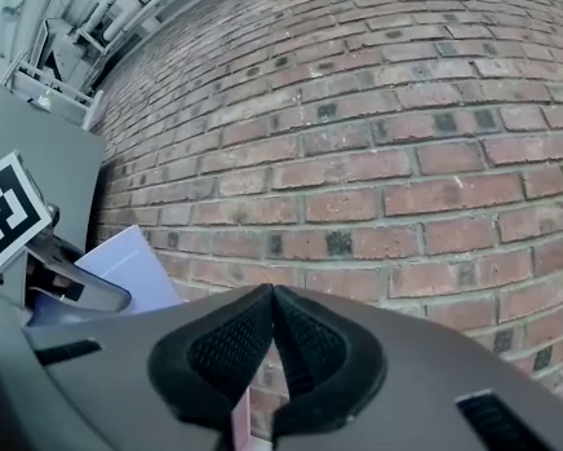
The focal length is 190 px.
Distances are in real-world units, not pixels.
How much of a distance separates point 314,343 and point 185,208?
0.42 metres

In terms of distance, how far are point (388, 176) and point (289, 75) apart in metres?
0.30

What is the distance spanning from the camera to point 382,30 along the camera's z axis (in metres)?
0.27

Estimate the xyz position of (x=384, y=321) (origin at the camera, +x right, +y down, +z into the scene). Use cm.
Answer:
(4.2, 4.1, 7.5)

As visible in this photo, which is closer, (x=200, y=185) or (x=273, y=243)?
(x=273, y=243)

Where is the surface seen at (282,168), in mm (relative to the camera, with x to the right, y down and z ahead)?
(2, -100, 334)

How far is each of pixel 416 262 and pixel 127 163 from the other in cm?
86.0

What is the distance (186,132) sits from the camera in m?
0.45

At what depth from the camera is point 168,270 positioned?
1.380 feet

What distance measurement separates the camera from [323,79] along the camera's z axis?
31.8cm

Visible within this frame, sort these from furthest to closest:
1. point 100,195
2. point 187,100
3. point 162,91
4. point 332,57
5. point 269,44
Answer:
point 100,195 → point 162,91 → point 187,100 → point 269,44 → point 332,57

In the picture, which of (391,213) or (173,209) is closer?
(391,213)

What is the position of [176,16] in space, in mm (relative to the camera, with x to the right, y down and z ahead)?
(-700, -1349, 724)

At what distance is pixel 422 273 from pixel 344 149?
0.22 meters

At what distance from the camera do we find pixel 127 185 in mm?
544

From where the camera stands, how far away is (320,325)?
0.254ft

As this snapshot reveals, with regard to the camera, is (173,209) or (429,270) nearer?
(429,270)

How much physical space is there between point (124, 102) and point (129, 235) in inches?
40.79

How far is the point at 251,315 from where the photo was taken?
92 millimetres

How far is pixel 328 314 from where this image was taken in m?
0.08

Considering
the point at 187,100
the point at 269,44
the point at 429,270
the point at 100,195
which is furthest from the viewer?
the point at 100,195

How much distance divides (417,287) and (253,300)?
0.26 m

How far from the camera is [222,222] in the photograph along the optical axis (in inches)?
14.64
